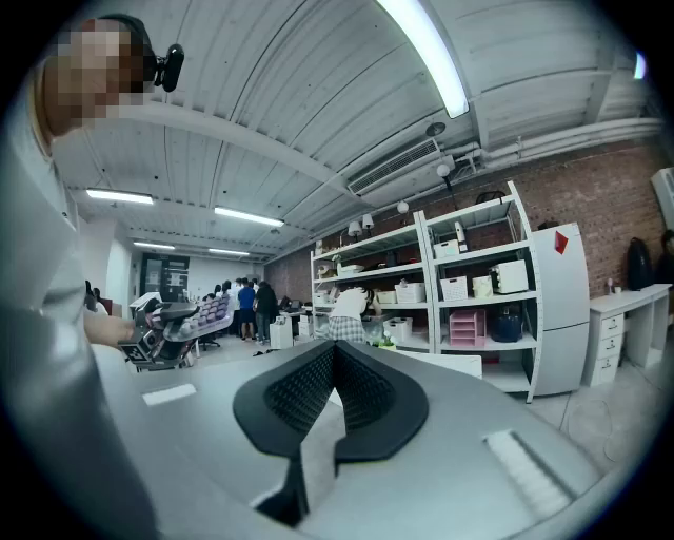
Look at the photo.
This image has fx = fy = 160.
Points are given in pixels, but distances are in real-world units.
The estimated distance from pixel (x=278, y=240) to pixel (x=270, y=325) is 2.7m.
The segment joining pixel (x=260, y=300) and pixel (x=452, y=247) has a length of 4.0m.
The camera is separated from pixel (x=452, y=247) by 1.3m.
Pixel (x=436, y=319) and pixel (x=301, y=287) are 3.7m apart.
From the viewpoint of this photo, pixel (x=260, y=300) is 3.7m away.
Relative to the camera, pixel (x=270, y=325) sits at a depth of 3.4m.
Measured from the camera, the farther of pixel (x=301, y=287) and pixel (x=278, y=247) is pixel (x=278, y=247).
